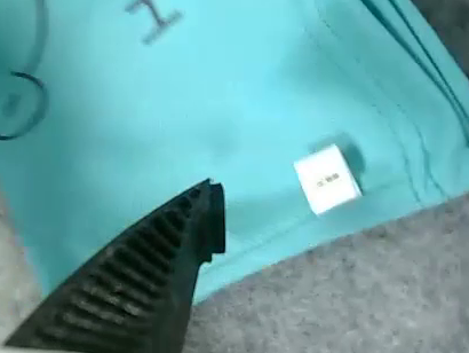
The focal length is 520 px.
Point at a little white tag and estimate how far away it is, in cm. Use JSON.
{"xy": [327, 179], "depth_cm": 16.4}
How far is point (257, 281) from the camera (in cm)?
19.5
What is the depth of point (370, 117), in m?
0.161
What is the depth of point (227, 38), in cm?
18.1
